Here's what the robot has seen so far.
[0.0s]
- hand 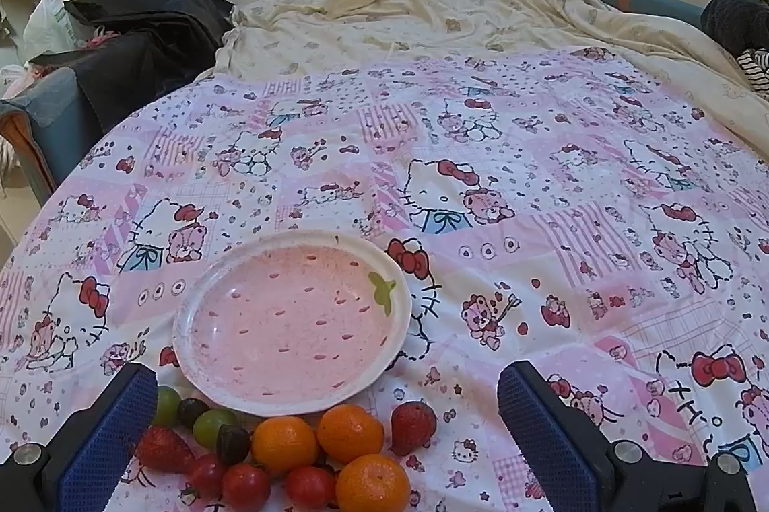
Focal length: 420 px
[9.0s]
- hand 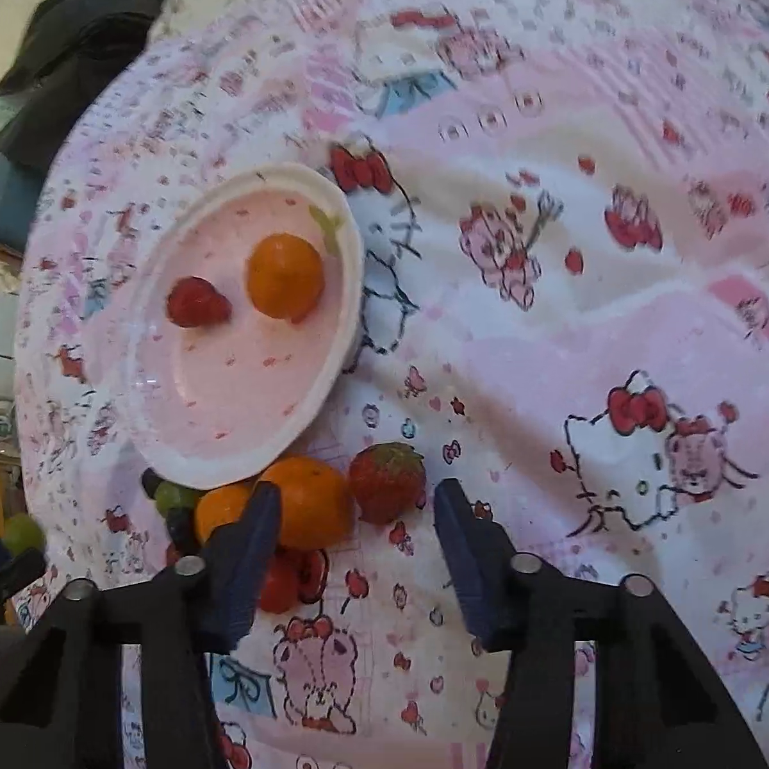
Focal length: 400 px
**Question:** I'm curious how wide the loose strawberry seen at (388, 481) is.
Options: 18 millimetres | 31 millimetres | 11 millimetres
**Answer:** 31 millimetres

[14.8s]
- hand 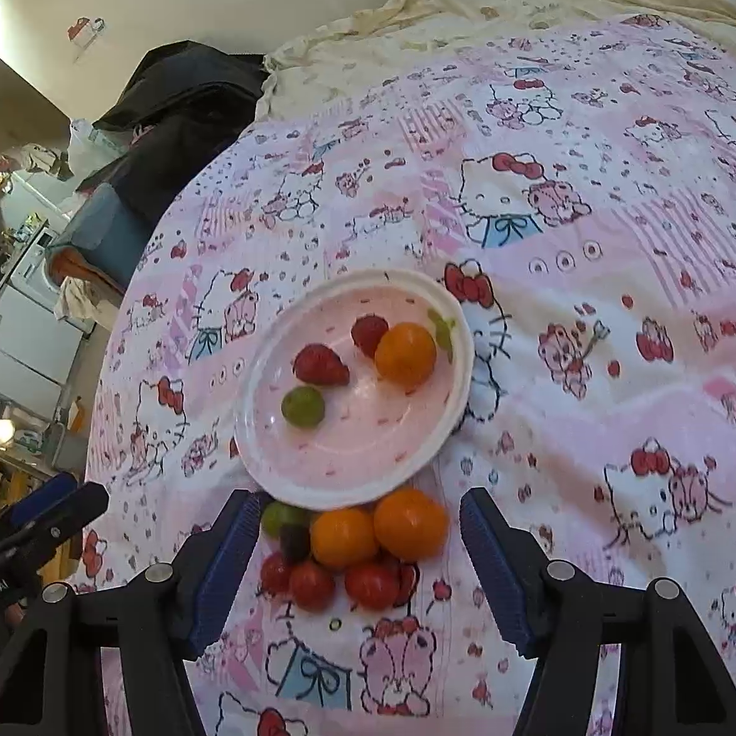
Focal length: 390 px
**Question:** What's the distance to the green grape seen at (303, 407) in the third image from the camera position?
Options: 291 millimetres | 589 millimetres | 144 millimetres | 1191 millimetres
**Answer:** 291 millimetres

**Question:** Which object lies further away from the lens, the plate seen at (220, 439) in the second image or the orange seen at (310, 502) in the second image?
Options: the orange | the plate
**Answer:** the plate

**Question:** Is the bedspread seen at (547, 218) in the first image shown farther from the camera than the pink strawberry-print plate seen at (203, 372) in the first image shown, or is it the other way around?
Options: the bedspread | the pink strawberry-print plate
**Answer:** the bedspread

